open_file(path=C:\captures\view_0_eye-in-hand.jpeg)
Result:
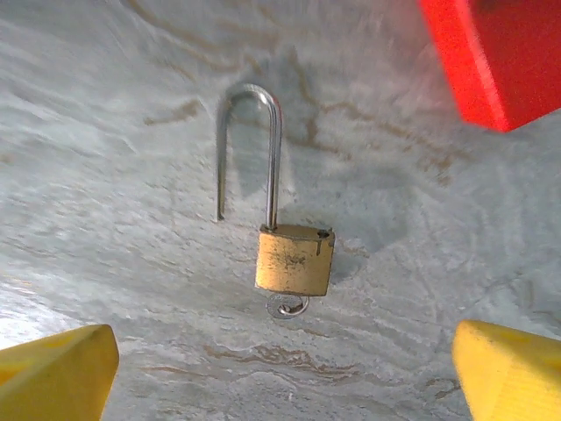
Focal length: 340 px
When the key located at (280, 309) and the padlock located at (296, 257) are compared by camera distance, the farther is the key.
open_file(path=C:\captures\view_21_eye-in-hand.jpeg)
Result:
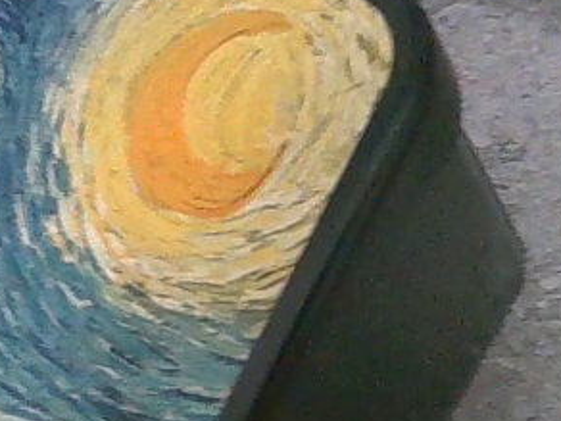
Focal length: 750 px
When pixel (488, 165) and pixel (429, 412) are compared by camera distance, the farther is pixel (488, 165).
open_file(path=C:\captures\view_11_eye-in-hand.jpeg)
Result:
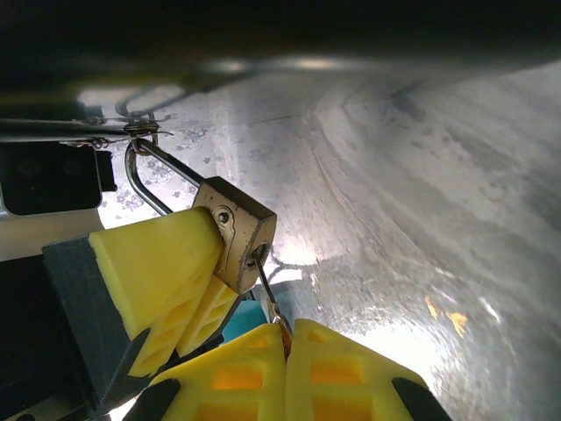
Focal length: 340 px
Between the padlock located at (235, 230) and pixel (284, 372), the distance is five centimetres.
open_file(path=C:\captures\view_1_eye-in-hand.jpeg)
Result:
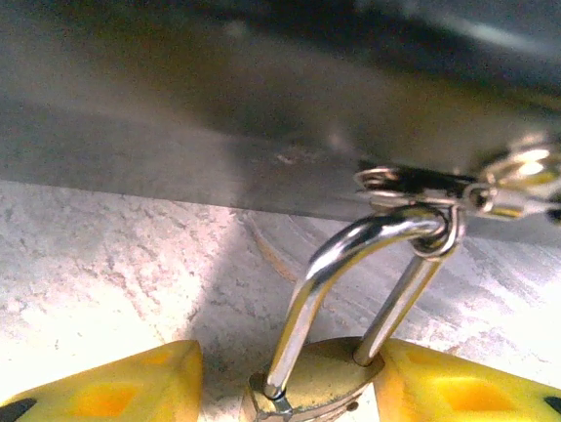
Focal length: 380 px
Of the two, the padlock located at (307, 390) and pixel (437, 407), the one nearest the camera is pixel (437, 407).
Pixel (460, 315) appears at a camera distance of twelve centimetres.
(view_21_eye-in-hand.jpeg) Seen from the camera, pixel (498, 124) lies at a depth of seventeen centimetres.
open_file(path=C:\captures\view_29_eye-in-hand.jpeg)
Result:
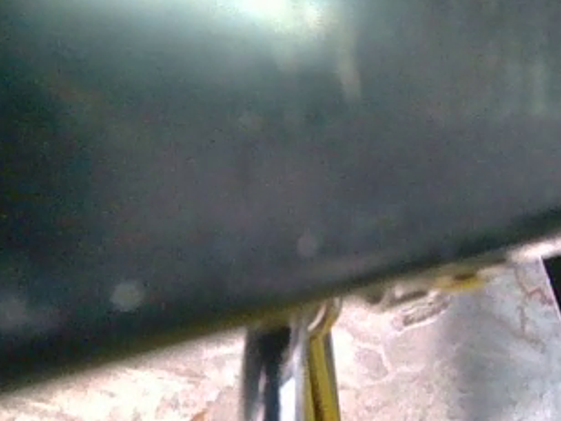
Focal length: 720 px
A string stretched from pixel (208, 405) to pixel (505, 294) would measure twelve centimetres.
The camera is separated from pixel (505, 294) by twenty-one centimetres.
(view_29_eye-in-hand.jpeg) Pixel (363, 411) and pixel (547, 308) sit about ten centimetres from each other.
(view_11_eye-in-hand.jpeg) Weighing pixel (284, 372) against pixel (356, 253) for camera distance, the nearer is pixel (284, 372).
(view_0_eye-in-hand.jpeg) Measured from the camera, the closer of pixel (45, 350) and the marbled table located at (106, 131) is pixel (45, 350).
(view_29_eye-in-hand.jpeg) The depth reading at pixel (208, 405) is thirteen centimetres.
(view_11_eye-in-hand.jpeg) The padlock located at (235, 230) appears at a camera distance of ten centimetres.
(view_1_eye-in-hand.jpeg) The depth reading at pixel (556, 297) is thirteen centimetres.
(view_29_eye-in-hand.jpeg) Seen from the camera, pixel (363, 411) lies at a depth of sixteen centimetres.
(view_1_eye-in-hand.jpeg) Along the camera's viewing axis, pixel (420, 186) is six centimetres out.
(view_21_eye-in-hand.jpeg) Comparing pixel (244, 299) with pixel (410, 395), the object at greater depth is pixel (410, 395).
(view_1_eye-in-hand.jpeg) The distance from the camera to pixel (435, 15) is four centimetres.
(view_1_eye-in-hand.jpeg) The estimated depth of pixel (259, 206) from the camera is ten centimetres.
